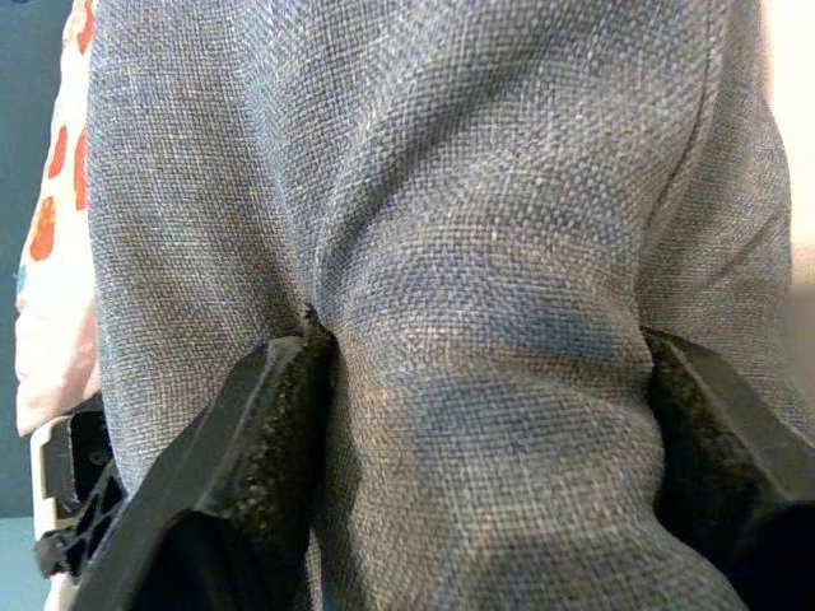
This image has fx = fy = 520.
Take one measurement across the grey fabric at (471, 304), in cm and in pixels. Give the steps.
Real size ≈ 13.6 cm
Edges: (99, 304), (783, 304)
Apparent size = 783 - 99 = 684 px
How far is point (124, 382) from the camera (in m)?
0.097
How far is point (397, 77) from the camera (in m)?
0.072
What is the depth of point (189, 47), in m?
0.100
